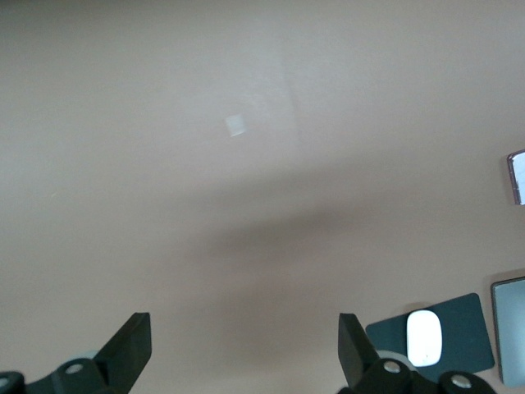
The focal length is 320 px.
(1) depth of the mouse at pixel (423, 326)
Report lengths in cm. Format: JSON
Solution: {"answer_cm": 55.7}
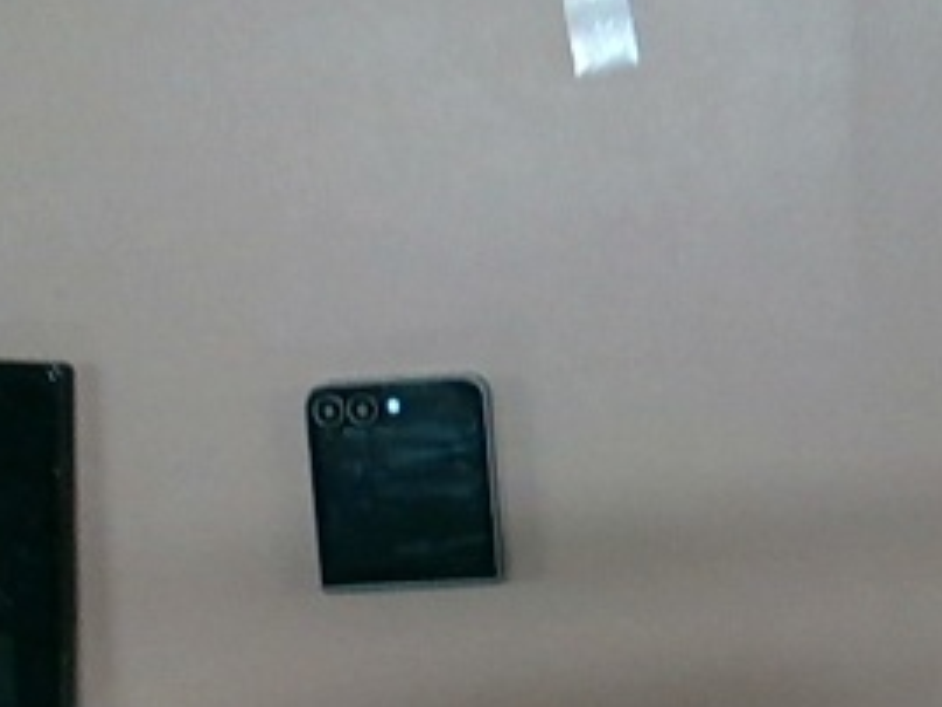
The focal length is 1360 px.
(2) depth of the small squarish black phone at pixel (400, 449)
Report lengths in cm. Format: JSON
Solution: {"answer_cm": 53.8}
